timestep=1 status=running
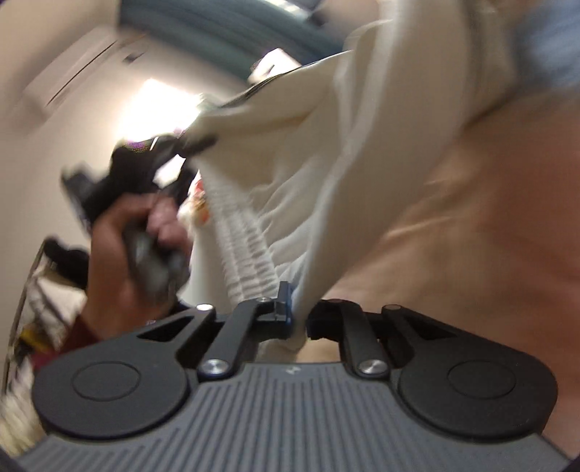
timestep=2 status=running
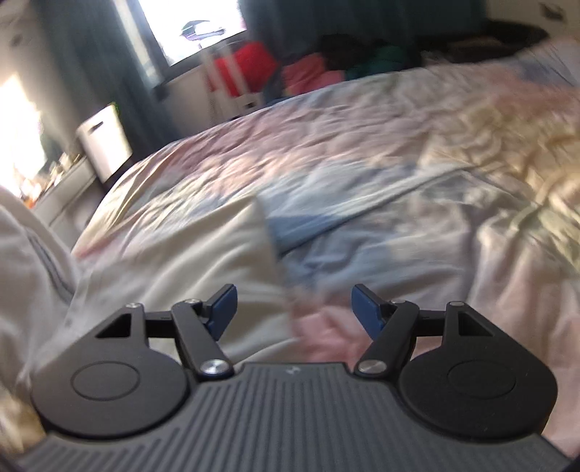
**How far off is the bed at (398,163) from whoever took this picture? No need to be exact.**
about 0.4 m

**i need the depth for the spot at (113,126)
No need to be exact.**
about 1.3 m

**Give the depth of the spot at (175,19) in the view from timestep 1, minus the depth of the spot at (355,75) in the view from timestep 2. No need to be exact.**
0.4 m

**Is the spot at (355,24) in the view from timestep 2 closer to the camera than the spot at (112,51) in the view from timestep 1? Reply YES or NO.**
YES

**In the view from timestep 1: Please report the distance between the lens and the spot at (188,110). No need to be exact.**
about 1.8 m

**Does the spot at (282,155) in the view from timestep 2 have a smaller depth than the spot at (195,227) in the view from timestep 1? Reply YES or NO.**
YES

